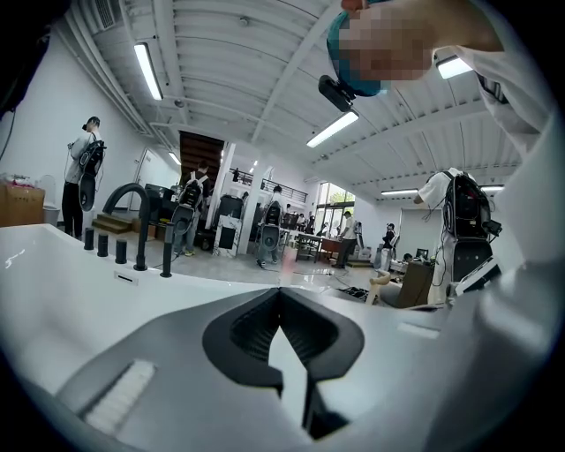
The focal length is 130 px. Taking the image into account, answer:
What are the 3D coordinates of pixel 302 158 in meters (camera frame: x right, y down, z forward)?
(0.606, -1.944, 3.650)

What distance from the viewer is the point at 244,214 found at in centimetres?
312.9

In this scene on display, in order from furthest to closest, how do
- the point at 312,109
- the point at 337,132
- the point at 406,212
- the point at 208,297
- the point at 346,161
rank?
the point at 406,212
the point at 346,161
the point at 337,132
the point at 312,109
the point at 208,297

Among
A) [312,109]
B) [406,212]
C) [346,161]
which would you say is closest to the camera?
[312,109]

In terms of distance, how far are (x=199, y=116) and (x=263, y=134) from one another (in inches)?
63.09

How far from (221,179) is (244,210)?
1.01 metres

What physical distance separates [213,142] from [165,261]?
3.95 metres

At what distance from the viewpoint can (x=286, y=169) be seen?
5.13 metres

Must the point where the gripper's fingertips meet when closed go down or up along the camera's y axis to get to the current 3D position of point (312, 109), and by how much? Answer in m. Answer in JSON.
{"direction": "up", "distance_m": 2.060}

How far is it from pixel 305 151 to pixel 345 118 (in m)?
1.79

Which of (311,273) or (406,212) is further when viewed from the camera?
(406,212)

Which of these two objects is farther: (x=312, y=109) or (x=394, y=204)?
(x=394, y=204)

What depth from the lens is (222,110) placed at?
2125 mm

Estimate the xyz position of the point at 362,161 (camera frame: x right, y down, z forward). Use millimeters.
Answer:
(2124, -1657, 3019)

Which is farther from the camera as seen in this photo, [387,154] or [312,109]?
[387,154]

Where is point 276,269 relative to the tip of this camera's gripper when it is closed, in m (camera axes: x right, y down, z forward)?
(-0.104, 0.833, 2.442)

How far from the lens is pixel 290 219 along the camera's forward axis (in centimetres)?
405.1

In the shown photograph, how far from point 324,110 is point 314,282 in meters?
3.03

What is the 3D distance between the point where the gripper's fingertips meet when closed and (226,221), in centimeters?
266.0

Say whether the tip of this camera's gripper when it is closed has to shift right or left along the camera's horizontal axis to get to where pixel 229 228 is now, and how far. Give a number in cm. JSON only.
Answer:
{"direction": "left", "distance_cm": 103.4}

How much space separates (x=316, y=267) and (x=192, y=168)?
4.77 m

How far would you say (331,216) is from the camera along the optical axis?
4.97 meters

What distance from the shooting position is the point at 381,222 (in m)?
4.62

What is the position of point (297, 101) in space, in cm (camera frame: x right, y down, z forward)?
(27.4, -206.9, 177.0)

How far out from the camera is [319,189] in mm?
5245

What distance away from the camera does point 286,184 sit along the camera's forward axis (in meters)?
5.13

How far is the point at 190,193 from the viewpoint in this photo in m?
1.81
